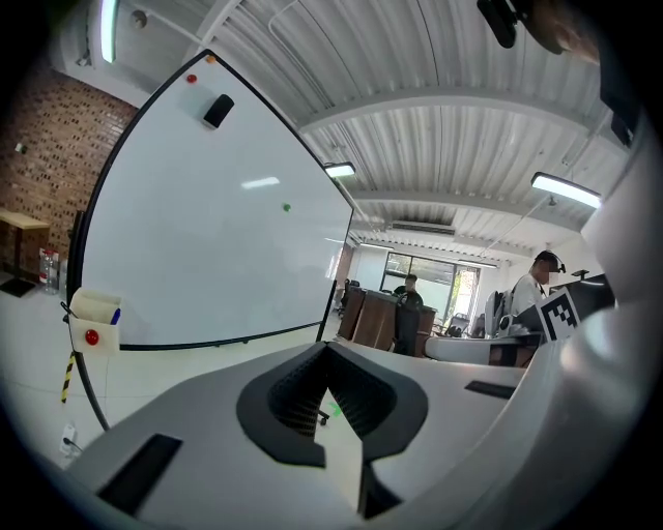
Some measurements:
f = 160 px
The green magnet @ <287, 207> and the spot at pixel <341, 206>: distance? [meters] Answer: 0.49
The spot at pixel <283, 216> and the spot at pixel <476, 261>: distance? [meters] Answer: 5.29
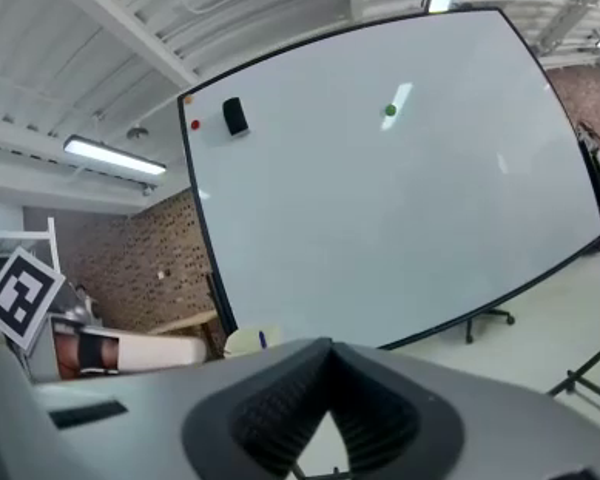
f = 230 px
The black eraser @ <236, 116> and the red magnet @ <195, 127>: distance? [meters] Answer: 0.16
The spot at pixel <323, 229> and the spot at pixel <122, 298>: distance? [meters] Answer: 4.50
